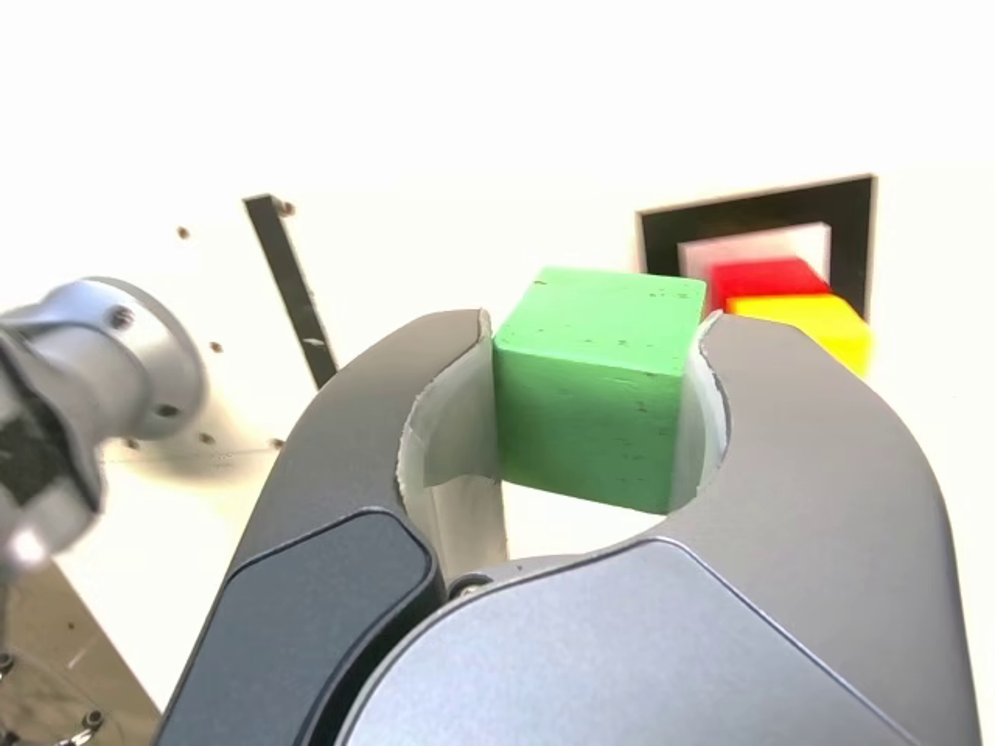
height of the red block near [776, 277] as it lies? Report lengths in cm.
3 cm.
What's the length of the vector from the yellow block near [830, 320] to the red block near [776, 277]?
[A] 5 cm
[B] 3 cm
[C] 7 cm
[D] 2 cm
[A] 5 cm
